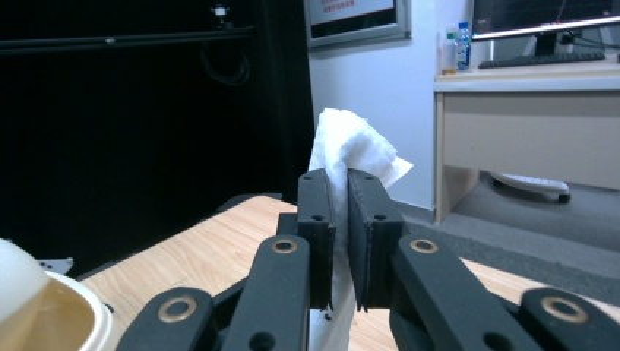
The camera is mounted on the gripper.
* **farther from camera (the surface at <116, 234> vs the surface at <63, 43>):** the surface at <116, 234>
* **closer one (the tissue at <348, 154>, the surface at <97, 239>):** the tissue at <348, 154>
